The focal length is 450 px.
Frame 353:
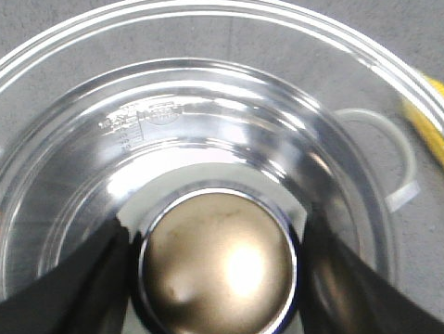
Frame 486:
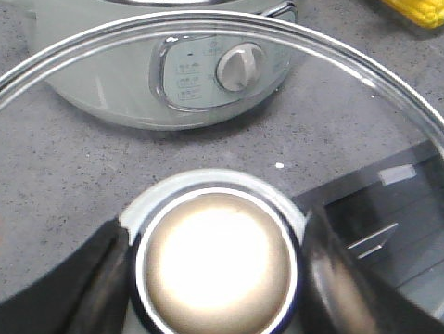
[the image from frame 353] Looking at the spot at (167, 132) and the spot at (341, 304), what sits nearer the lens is the spot at (341, 304).
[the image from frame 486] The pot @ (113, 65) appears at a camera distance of 0.322 m.
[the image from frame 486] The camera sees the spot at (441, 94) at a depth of 0.450 m.
